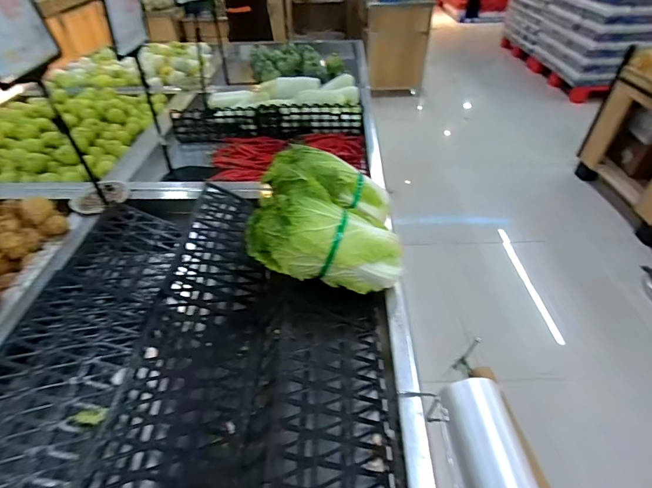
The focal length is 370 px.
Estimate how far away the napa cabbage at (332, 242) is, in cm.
71.5
